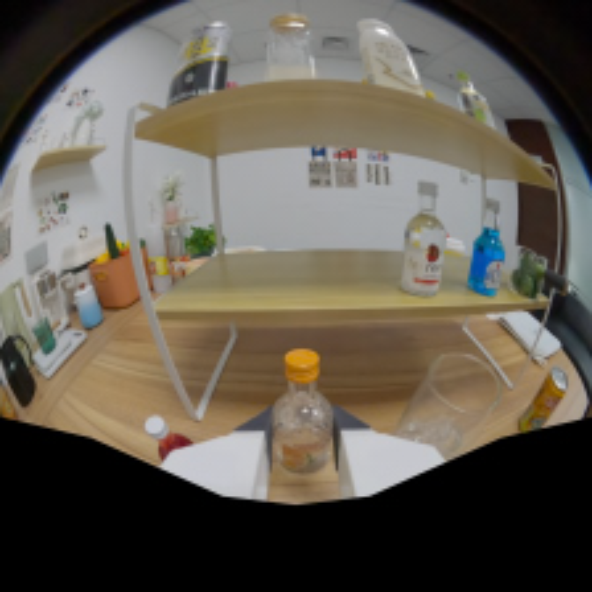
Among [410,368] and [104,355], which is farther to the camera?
[104,355]

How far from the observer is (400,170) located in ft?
5.396

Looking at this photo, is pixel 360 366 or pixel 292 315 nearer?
pixel 292 315

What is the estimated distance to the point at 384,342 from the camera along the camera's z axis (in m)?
0.384

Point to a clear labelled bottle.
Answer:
(424, 244)

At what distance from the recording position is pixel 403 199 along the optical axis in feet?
5.745

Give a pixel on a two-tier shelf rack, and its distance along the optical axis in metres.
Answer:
(331,284), 0.212 metres

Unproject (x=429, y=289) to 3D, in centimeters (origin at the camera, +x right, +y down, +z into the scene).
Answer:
(11.3, -0.7, 17.3)

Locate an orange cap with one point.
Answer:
(302,366)

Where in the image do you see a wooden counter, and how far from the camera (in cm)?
(125, 363), 32.9 cm

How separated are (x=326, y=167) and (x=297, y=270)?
70.61 inches

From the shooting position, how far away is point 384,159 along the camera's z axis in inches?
63.84

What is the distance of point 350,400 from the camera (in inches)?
10.74

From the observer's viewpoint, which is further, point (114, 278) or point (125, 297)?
point (125, 297)

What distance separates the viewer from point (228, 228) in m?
1.921

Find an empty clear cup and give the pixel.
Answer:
(447, 400)

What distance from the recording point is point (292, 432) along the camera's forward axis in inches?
4.02

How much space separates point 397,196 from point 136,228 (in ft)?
6.792

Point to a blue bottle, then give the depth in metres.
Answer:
(487,262), 0.162 metres

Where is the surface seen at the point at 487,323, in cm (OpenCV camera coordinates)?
(45.0, 6.2, 39.8)

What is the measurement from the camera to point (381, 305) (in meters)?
0.168

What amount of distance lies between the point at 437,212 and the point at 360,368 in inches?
82.67

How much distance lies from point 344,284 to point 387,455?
0.533 ft
